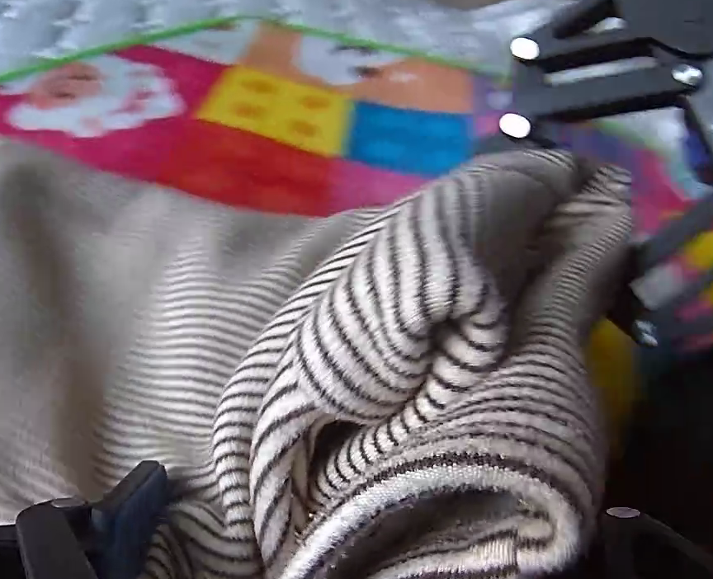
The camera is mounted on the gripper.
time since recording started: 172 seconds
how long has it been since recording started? 172 seconds
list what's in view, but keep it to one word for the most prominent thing fabric
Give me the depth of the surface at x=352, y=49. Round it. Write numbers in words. Fifty-four centimetres
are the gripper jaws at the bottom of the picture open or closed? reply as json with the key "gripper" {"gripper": "open"}
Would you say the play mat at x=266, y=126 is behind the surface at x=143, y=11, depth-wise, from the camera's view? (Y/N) N
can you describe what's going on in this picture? a bunched-up striped fabric item in grey, white and dark tones fills most of the view. behind it is a bright patchwork-style mat or cloth with coloured squares and cartoon pictures, next to a pale textured surface. black mechanical gripper parts show at the edges.
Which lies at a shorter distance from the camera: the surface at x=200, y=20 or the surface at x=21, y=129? The surface at x=21, y=129
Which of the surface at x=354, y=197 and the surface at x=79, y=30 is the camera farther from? The surface at x=79, y=30
